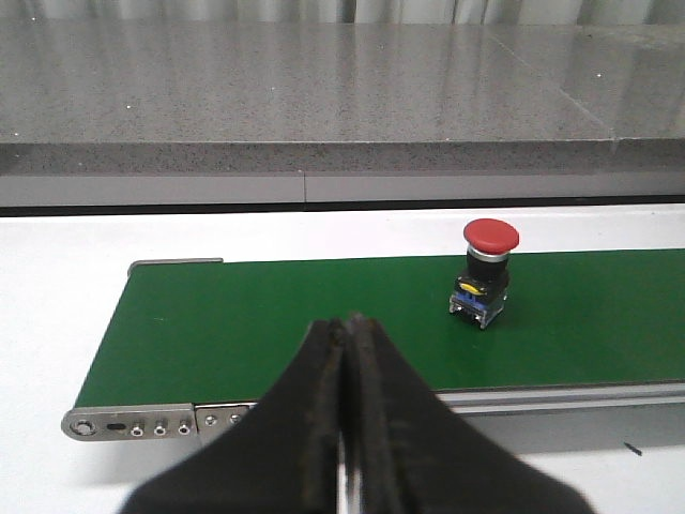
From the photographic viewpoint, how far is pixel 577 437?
15.59 inches

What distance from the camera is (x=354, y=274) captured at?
450 millimetres

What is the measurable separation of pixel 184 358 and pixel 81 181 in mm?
358

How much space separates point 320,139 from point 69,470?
1.335 feet

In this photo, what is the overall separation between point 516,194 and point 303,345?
0.619 meters

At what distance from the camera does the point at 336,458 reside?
0.073 metres

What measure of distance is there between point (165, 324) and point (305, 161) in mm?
292

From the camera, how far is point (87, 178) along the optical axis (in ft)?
2.046

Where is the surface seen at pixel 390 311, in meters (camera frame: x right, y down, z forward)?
(0.037, 0.061, 0.412)

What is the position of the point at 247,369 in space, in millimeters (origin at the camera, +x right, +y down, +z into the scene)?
(-65, 93, 358)

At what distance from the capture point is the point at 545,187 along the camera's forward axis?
0.670 meters

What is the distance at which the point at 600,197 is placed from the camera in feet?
2.248

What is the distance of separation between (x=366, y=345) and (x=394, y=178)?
55.8 cm

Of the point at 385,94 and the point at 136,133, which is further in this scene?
the point at 385,94

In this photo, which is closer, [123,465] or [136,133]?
[123,465]

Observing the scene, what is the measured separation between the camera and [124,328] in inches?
15.41

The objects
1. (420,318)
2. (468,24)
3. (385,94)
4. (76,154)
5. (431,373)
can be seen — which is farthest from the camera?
(468,24)

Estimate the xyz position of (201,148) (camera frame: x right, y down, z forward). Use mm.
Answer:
(-164, -98, 607)

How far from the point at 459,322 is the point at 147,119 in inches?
18.44

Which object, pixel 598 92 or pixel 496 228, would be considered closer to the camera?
pixel 496 228

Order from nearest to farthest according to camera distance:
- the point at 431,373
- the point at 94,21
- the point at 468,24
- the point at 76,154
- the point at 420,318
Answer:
the point at 431,373 < the point at 420,318 < the point at 76,154 < the point at 94,21 < the point at 468,24

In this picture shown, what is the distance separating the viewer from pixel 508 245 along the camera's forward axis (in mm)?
358

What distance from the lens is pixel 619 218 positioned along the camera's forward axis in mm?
662
